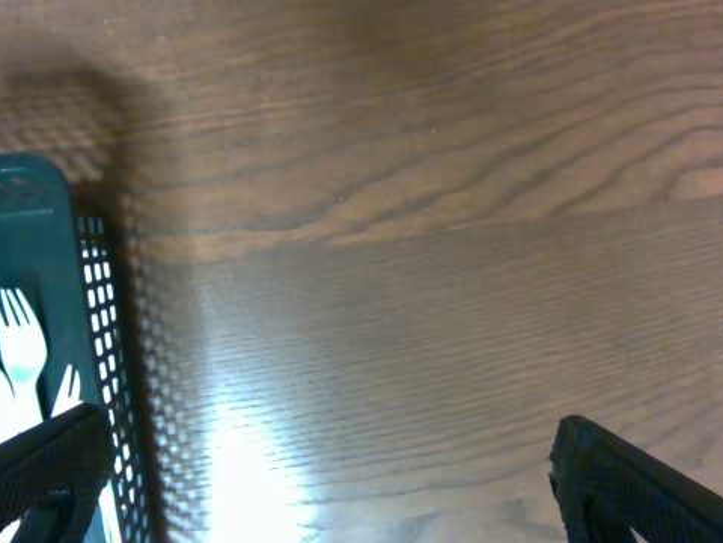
How far is the fork @ (23,347) displaced sideways from the gripper fingers, in m? Answer in a sentence.
The left/right gap between the gripper fingers and the fork @ (23,347) measures 0.179 meters left.

If the gripper moves 0.3 meters in the direction it points, is it still short of the fork @ (23,347), or not? Answer yes or no.
No.

